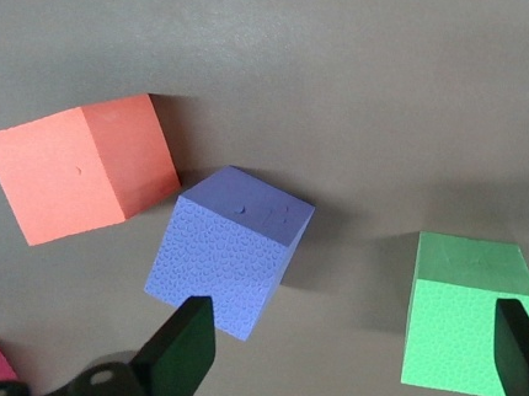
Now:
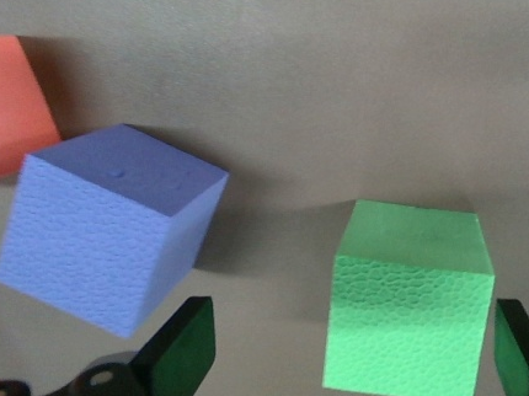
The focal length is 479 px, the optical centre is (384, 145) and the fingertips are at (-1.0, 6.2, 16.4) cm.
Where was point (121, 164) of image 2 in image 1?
[241, 201]
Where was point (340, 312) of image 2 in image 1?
[419, 324]
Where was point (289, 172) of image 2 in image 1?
[363, 206]
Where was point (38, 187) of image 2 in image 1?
[185, 221]
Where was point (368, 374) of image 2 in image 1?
[437, 373]
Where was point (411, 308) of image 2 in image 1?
[475, 321]
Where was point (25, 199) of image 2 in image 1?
[174, 230]
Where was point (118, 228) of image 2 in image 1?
[246, 254]
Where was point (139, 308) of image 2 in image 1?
[256, 317]
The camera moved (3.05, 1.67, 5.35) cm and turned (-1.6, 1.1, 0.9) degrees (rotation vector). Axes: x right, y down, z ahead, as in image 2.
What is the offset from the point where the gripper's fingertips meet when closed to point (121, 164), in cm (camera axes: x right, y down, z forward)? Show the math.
In image 1: (241, 201)
Lens distortion: small
Corrected for the turn = (241, 201) rotated by (1.6, -1.1, -0.9) degrees = (232, 190)
Shift in x = 232 - 121 = 111 px
Pixels from centre = 232 - 384 = -152 px
Depth = (focal length * move right - pixels from centre * move ahead) / shift = (479 * 3.05 - (-152) * 5.35) / 111 = (1460.95 - (-813.2)) / 111 = 2274.15 / 111 = 20.5 cm
Right of the camera = (x - centre x) * depth / focal length = (121 - 384) * 20.5 / 479 = -11.3 cm
Down from the camera = (y - centre y) * depth / focal length = (164 - 145) * 20.5 / 479 = 0.8 cm
From the fingertips = (right, down, depth) - fingertips = (-11.3, 0.8, 20.5) - (-1.0, 6.2, 16.4) = (-10.3, -5.4, 4.1) cm
Is that point where the fingertips would close? no
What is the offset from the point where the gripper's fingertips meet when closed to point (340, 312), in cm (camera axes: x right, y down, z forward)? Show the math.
In image 1: (419, 324)
Lens distortion: small
Corrected for the turn = (419, 324) rotated by (1.6, -1.1, -0.9) degrees = (412, 308)
Shift in x = 412 - 340 = 72 px
Pixels from centre = 412 - 384 = 28 px
Depth = (focal length * move right - pixels from centre * move ahead) / shift = (479 * 3.05 - 28 * 5.35) / 72 = (1460.95 - 149.8) / 72 = 1311.15 / 72 = 18.2 cm
Right of the camera = (x - centre x) * depth / focal length = (340 - 384) * 18.2 / 479 = -1.7 cm
Down from the camera = (y - centre y) * depth / focal length = (312 - 145) * 18.2 / 479 = 6.3 cm
From the fingertips = (right, down, depth) - fingertips = (-1.7, 6.3, 18.2) - (-1.0, 6.2, 16.4) = (-0.7, 0.1, 1.8) cm
Is that point where the fingertips would close? no
